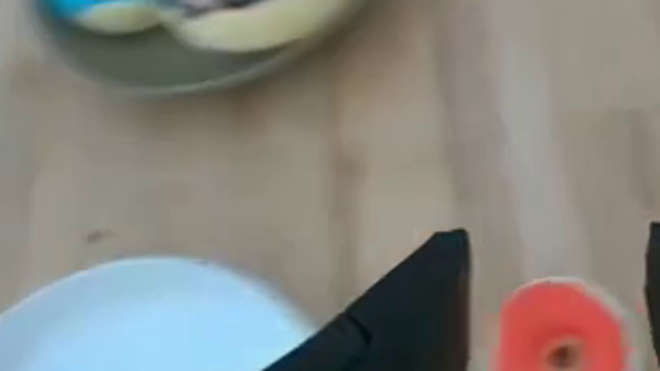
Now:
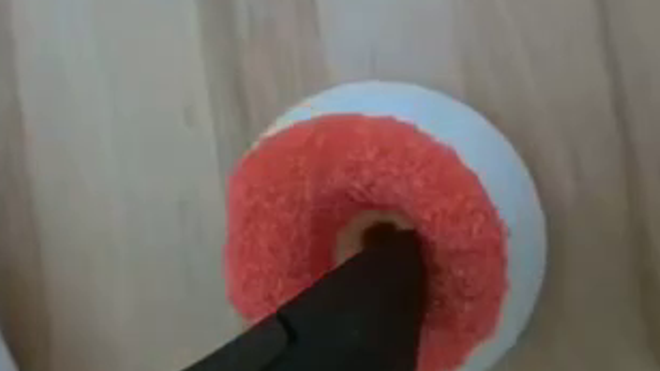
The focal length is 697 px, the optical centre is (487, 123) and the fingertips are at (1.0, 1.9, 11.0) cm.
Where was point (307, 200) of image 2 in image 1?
[529, 329]
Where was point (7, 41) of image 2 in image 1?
[353, 245]
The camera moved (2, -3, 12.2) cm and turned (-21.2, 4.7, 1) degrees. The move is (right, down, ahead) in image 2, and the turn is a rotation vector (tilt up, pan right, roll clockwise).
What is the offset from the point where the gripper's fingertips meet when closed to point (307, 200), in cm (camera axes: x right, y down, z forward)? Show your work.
Same point in image 1: (529, 329)
Lens distortion: small
With the camera's turn undone = (529, 329) rotated by (21.2, -4.7, -1) degrees = (472, 65)
Parallax in x = 472 - 307 = 165 px
Pixels from centre = 472 - 487 = -15 px
Depth = (focal length * move right - pixels from centre * move ahead) / parallax = (697 * 2 - (-15) * 12.2) / 165 = (1394 - (-183)) / 165 = 1577 / 165 = 9.6 cm
Right of the camera = (x - centre x) * depth / focal length = (307 - 487) * 9.6 / 697 = -2.5 cm
Down from the camera = (y - centre y) * depth / focal length = (200 - 123) * 9.6 / 697 = 1.1 cm
Offset = (right, down, depth) - fingertips = (-2.5, 1.1, 9.6) - (1.0, 1.9, 11.0) = (-3.5, -0.8, -1.4) cm
Between the fingers? maybe
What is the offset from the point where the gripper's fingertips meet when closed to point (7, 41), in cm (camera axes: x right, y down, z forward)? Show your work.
Same point in image 1: (353, 245)
Lens distortion: small
With the camera's turn undone = (353, 245) rotated by (21.2, -4.7, -1) degrees = (291, -13)
Parallax in x = 291 - 7 = 284 px
Pixels from centre = 291 - 487 = -196 px
Depth = (focal length * move right - pixels from centre * move ahead) / parallax = (697 * 2 - (-196) * 12.2) / 284 = (1394 - (-2391.2)) / 284 = 3785.2 / 284 = 13.3 cm
Right of the camera = (x - centre x) * depth / focal length = (7 - 487) * 13.3 / 697 = -9.2 cm
Down from the camera = (y - centre y) * depth / focal length = (41 - 123) * 13.3 / 697 = -1.6 cm
Offset = (right, down, depth) - fingertips = (-9.2, -1.6, 13.3) - (1.0, 1.9, 11.0) = (-10.2, -3.5, 2.3) cm
Between the fingers? no
